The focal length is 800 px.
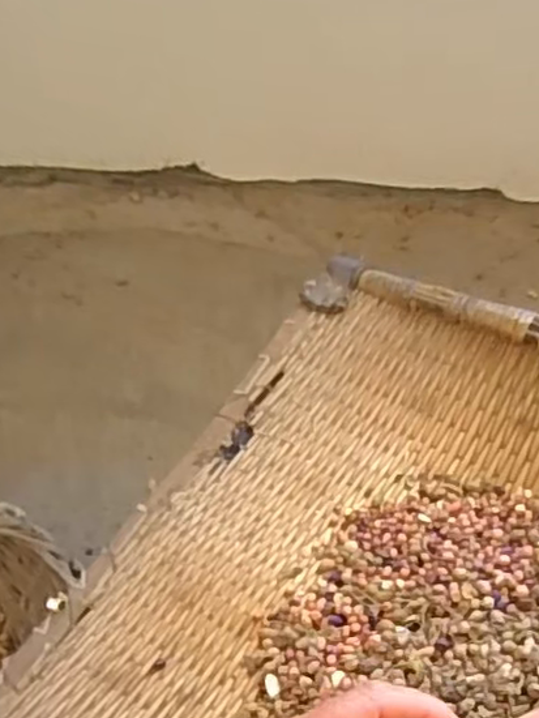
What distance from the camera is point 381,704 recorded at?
10.29 inches

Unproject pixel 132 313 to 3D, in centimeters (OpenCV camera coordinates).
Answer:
(-18.0, -4.8, 120.6)

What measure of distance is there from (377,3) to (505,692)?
3.604 ft

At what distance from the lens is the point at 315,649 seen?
500mm

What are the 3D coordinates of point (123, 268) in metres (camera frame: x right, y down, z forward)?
(-0.198, -0.112, 1.265)

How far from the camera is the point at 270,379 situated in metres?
0.670

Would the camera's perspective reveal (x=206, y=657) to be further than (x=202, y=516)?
No

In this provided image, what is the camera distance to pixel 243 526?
1.902ft

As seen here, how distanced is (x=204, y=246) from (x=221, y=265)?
0.045 m

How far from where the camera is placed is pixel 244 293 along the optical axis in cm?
122.0

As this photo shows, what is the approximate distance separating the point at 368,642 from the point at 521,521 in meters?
0.150

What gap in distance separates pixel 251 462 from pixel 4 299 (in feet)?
2.366

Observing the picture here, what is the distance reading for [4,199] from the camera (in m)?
1.361

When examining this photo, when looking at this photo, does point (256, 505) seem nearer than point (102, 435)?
Yes

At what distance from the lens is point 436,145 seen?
4.300 feet

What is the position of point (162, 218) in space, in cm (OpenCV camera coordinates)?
(-14.7, -18.9, 132.0)

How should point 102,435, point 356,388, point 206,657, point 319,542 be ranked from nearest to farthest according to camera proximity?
point 206,657 → point 319,542 → point 356,388 → point 102,435

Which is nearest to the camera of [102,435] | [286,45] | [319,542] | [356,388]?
[319,542]

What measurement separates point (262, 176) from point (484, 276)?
14.73 inches

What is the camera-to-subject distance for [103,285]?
4.087 feet

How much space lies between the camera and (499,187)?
4.253 feet

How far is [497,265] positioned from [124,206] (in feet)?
1.837
